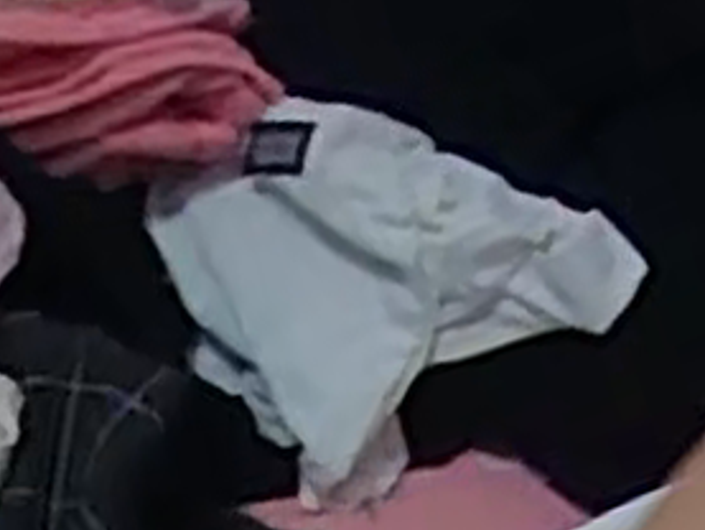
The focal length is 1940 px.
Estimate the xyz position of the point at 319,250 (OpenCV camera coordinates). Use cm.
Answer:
(-1.3, -0.6, 82.1)

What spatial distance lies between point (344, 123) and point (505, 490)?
0.560 feet

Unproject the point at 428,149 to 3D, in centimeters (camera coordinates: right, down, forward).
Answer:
(3.2, -4.9, 83.2)

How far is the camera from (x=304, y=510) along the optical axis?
2.676ft

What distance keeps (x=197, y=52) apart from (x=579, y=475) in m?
0.246

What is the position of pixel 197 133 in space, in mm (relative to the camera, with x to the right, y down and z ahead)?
(-65, -56, 843)

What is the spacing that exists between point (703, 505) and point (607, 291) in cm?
35.1

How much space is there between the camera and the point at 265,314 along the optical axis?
33.03 inches

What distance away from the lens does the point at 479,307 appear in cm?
79.2

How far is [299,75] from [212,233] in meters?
0.078

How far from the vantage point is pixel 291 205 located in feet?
2.731

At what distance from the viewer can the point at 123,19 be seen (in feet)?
2.824

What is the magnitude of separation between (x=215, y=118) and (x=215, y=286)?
72mm

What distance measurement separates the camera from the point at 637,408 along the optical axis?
80.6 centimetres

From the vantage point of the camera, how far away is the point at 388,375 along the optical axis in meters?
0.818

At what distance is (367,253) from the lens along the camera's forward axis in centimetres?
81.1

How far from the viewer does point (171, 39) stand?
850mm

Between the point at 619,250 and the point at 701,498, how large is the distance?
0.349 meters
